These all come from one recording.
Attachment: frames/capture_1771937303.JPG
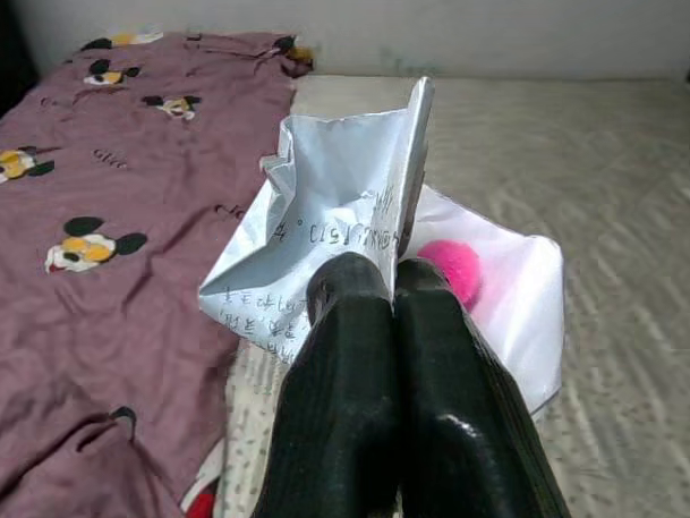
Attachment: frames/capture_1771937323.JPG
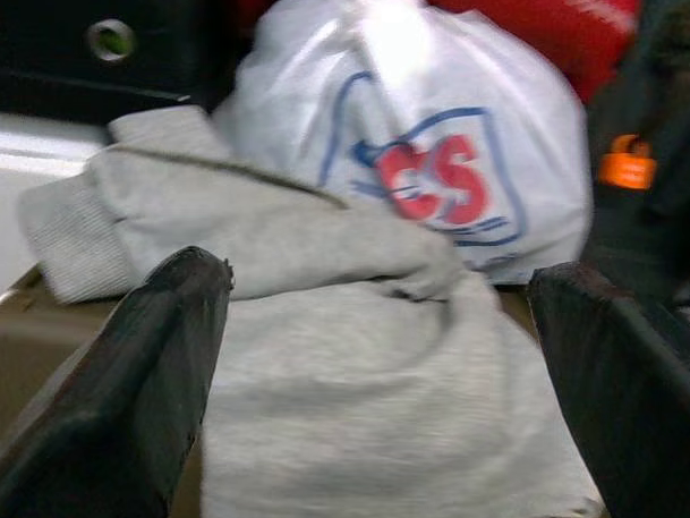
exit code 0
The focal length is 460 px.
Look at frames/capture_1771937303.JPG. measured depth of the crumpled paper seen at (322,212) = 13.5cm
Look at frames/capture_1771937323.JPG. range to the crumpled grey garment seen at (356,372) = 23.4cm
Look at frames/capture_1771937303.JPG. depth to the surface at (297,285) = 13.4cm
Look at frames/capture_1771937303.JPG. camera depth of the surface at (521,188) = 85.0cm
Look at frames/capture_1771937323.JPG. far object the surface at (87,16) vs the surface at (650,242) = the surface at (650,242)
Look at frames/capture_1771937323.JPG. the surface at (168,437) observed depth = 7.1cm
